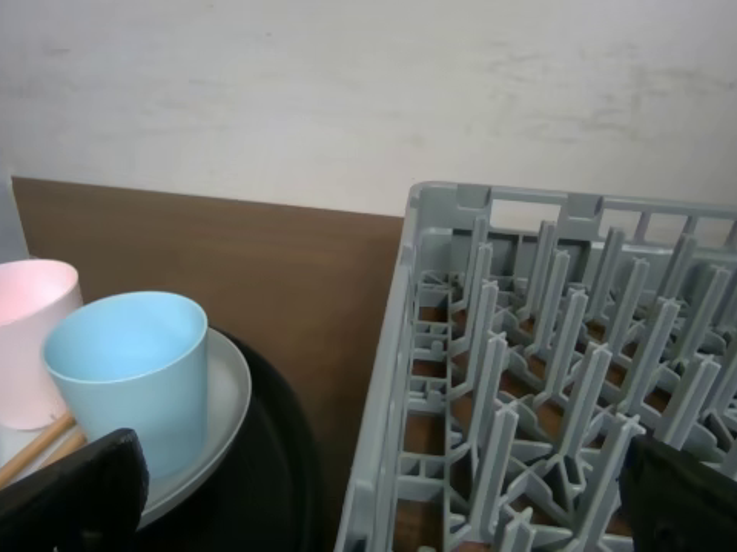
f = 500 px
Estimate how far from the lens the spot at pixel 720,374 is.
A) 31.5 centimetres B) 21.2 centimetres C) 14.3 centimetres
A

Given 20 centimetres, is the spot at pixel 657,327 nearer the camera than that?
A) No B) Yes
A

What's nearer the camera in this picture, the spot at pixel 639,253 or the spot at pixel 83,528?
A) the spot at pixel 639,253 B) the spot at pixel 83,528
B

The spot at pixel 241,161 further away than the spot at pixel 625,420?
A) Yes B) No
A

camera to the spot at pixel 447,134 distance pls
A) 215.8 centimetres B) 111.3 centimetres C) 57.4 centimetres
C

